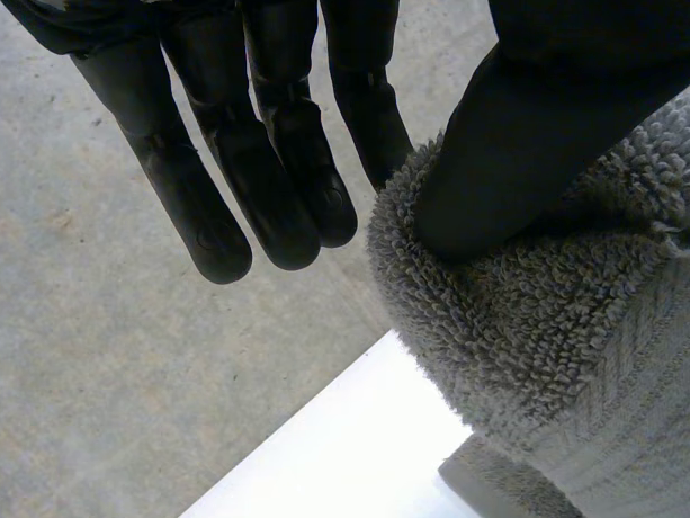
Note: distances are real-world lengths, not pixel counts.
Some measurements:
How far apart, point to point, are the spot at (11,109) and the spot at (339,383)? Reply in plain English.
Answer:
Between the spot at (11,109) and the spot at (339,383), the distance is 22.3 inches.
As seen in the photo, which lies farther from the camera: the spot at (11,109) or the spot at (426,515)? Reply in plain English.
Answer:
Between the spot at (11,109) and the spot at (426,515), the object deeper in the scene is the spot at (11,109).
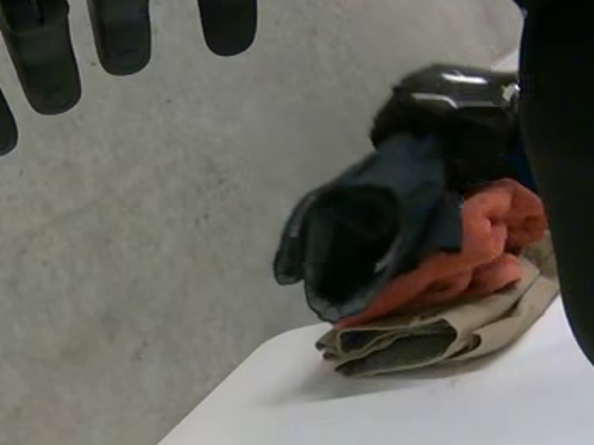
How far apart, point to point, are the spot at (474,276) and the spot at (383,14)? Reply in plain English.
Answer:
Between the spot at (474,276) and the spot at (383,14), the distance is 46.6 inches.
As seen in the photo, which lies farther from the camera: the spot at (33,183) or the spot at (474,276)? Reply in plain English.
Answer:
Between the spot at (33,183) and the spot at (474,276), the object deeper in the scene is the spot at (33,183).
